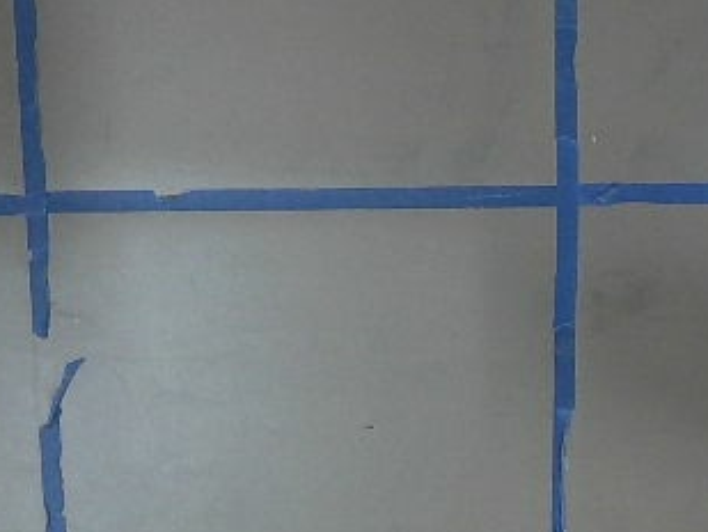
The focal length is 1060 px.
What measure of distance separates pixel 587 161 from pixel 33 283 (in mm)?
263

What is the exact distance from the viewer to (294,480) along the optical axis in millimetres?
516

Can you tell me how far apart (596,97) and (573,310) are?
0.327 ft

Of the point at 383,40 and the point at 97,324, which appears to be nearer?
the point at 383,40

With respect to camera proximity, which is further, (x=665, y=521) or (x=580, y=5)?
(x=665, y=521)

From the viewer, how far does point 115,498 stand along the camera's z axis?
0.524 metres

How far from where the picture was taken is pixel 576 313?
494mm

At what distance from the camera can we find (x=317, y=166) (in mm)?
491

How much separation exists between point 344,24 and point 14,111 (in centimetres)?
15.5

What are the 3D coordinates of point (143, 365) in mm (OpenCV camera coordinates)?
(-99, 47, 512)

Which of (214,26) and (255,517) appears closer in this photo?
(214,26)

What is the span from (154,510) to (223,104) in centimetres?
19.7

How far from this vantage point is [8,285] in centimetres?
51.1

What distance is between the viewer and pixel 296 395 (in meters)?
0.510

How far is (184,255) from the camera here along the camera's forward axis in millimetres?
503

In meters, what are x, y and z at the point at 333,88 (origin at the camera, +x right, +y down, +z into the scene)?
(-0.009, -0.081, 0.485)

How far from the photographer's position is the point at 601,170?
48.2 cm

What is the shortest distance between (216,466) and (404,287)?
125mm

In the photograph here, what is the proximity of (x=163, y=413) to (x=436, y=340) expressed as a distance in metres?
0.134

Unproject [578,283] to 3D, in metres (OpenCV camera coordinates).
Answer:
(0.105, 0.008, 0.491)

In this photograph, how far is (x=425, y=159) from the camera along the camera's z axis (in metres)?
0.487
